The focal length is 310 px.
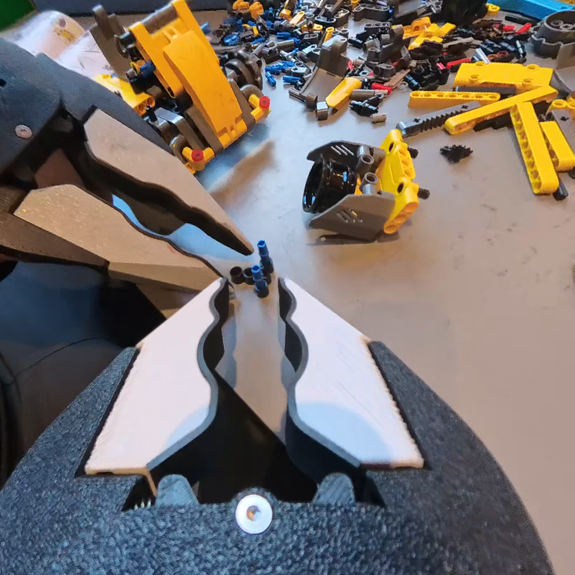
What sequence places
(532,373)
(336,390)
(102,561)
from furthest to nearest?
(532,373), (336,390), (102,561)

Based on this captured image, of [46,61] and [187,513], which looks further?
[46,61]

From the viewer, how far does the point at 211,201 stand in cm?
16.8

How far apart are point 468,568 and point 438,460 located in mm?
21

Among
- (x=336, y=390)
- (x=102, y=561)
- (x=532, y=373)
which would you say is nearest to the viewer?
(x=102, y=561)

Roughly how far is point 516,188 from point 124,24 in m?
0.491

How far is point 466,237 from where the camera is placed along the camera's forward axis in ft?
0.613

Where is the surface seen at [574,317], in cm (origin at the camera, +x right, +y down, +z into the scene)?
(12.9, 1.5, 15.7)

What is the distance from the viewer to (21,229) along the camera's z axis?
121 mm

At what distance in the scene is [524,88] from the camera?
0.242 metres

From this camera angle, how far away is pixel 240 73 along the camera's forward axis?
0.250 metres

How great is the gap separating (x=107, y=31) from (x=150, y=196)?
0.172m

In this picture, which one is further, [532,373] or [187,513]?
[532,373]

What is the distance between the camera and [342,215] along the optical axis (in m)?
0.173

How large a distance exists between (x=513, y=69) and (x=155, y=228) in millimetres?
271

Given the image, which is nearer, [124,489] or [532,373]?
[124,489]

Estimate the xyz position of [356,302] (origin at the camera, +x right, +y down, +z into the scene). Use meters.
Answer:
(0.035, 0.009, 0.170)

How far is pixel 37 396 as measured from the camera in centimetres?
24.8

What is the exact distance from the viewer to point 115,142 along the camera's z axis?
0.150m

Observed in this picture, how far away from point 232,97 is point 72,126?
10.5cm

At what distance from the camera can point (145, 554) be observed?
4.1cm

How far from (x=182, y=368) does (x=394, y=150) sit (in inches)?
6.44

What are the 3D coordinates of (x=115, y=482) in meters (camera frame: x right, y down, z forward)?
(-0.033, 0.037, 0.054)
